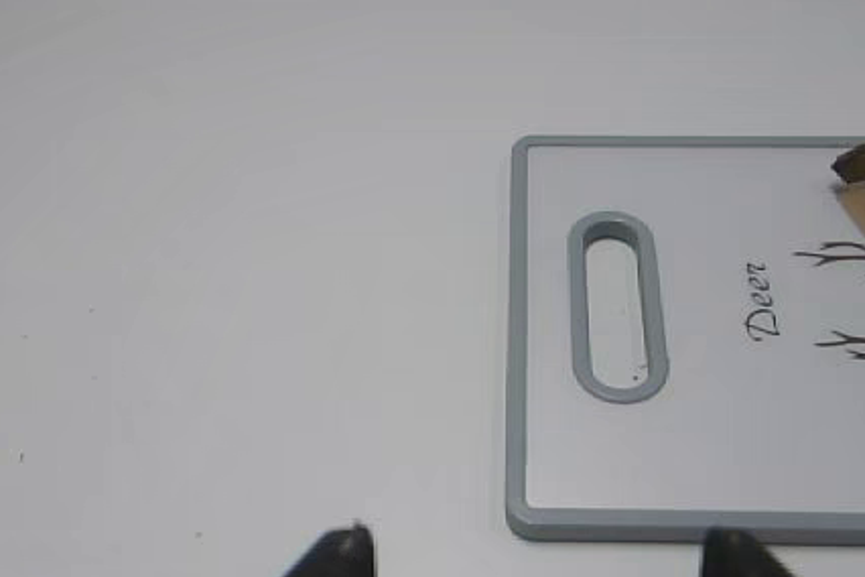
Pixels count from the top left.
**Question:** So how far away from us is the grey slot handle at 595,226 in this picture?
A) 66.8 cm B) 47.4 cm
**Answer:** B)

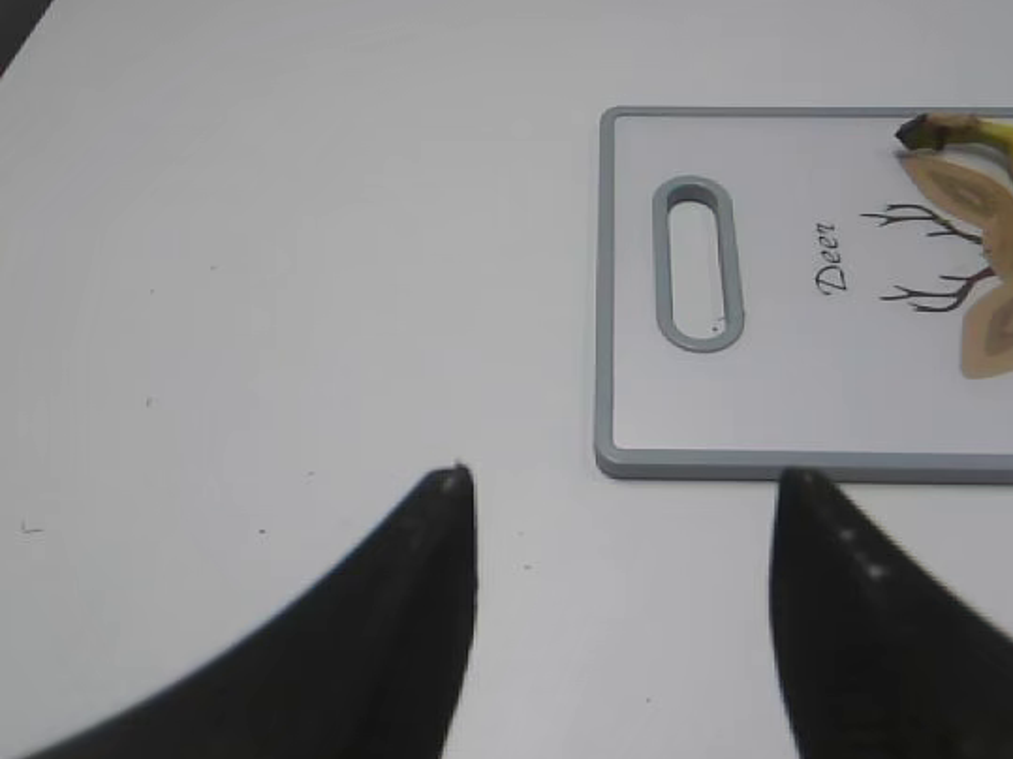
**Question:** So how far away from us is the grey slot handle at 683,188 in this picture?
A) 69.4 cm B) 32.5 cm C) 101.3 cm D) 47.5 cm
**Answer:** D)

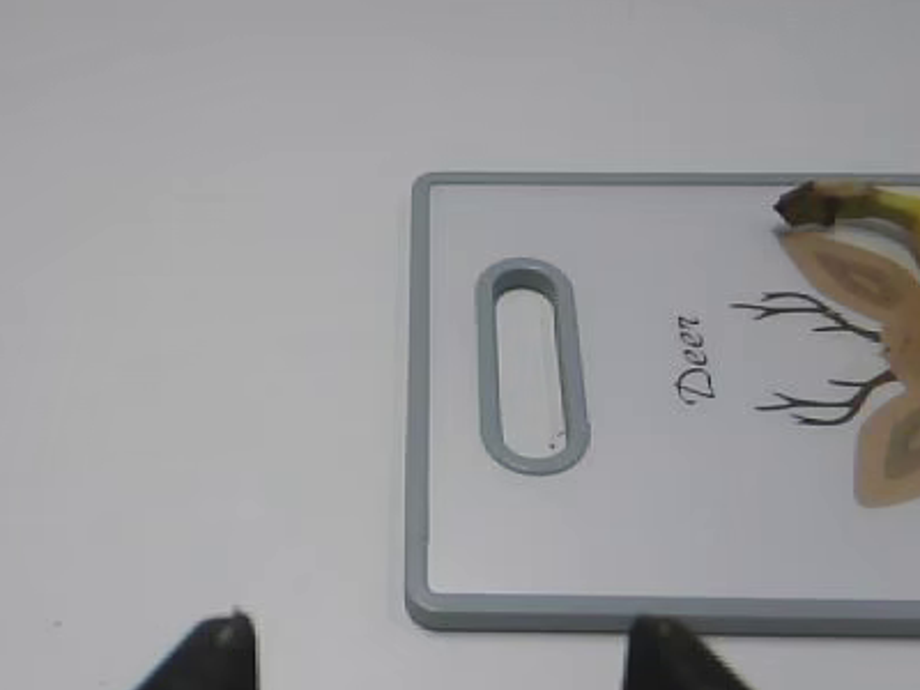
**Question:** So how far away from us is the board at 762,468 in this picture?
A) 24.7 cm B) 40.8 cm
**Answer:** B)

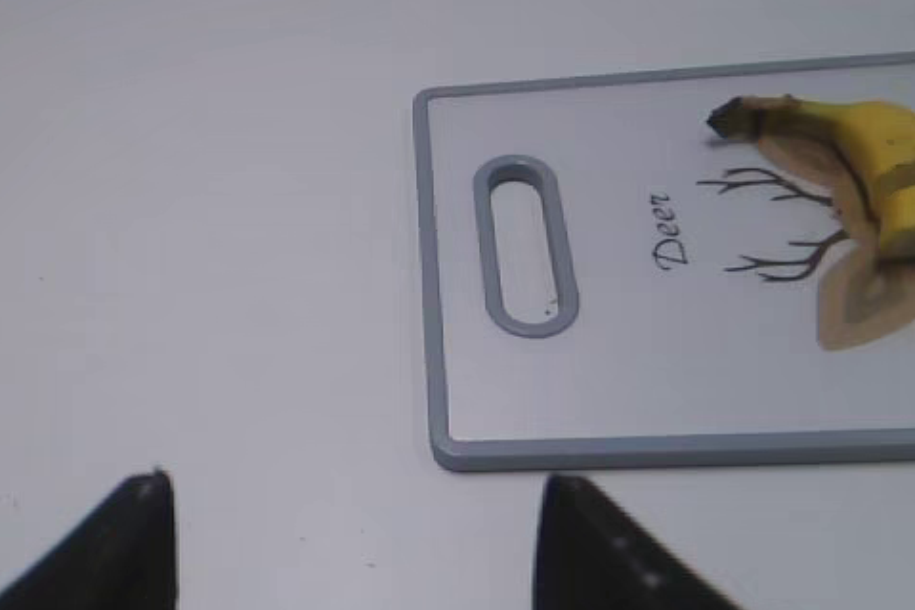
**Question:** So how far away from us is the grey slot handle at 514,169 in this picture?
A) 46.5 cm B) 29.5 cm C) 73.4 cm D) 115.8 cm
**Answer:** A)

